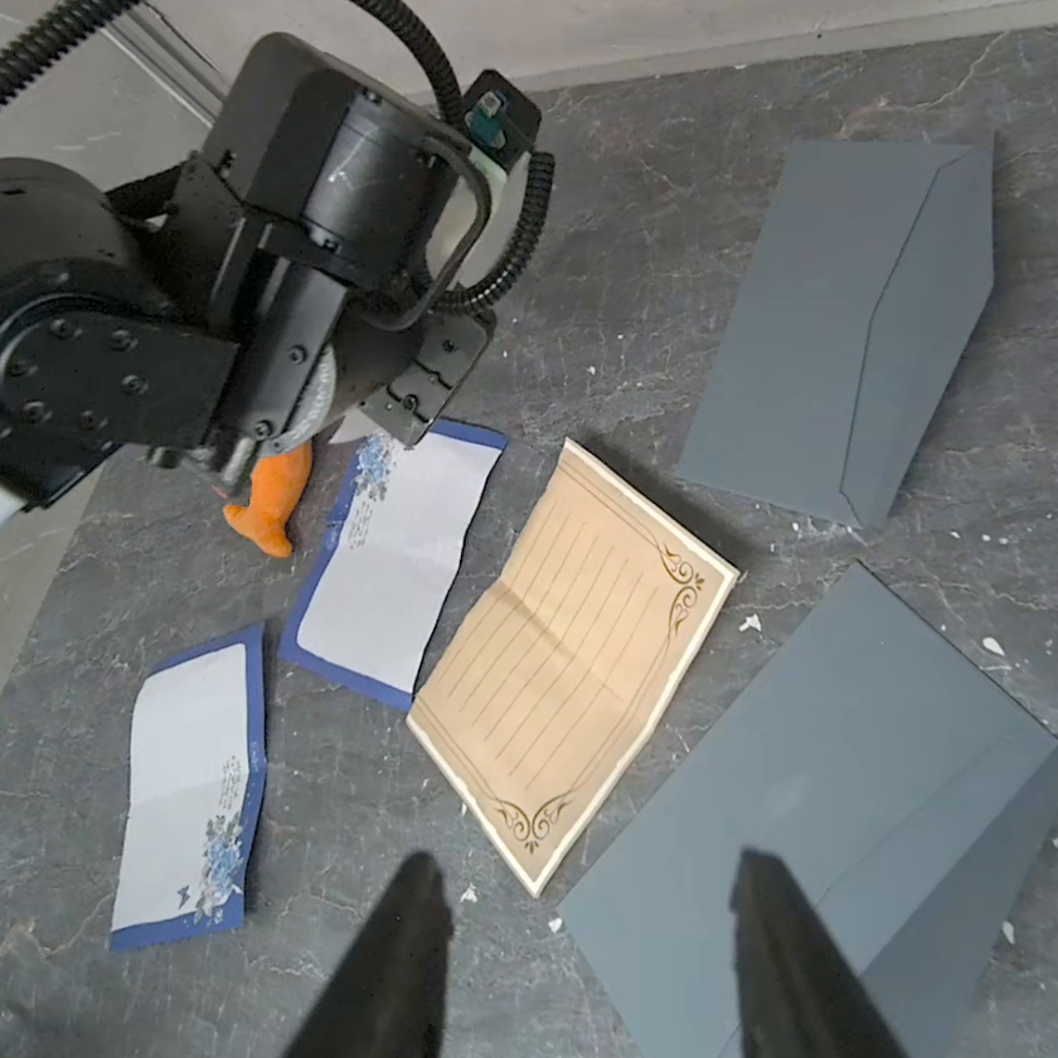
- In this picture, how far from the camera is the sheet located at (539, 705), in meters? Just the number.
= 0.47
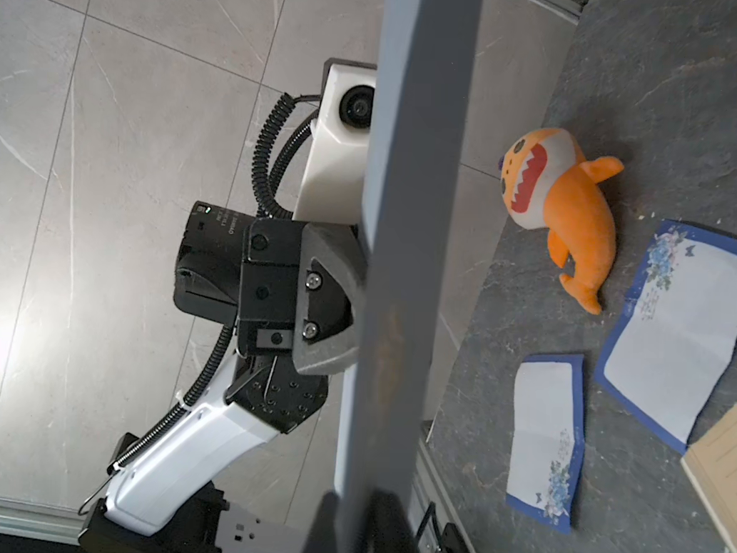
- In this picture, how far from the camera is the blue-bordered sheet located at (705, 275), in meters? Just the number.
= 0.42
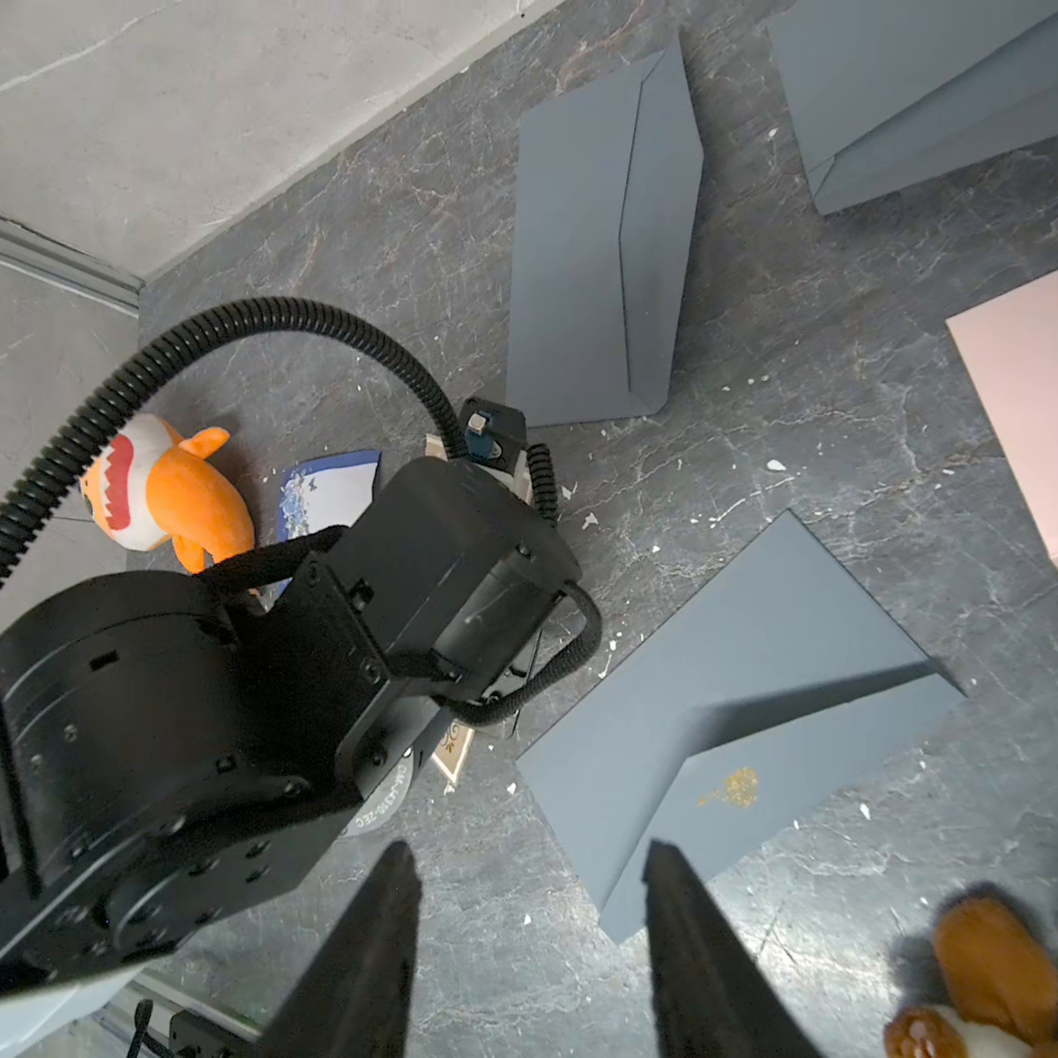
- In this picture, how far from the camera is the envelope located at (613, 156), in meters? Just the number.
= 0.38
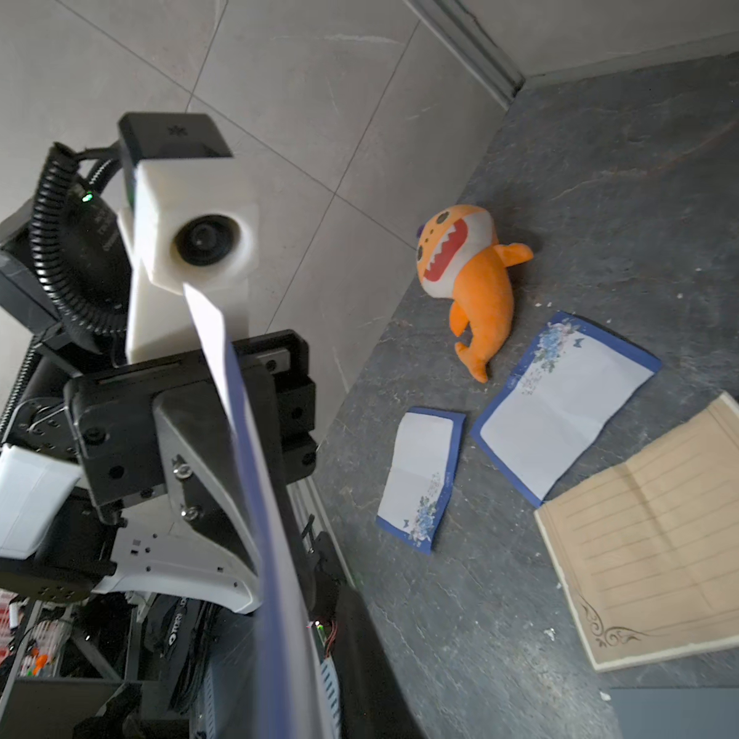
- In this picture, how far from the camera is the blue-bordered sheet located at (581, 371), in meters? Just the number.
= 0.42
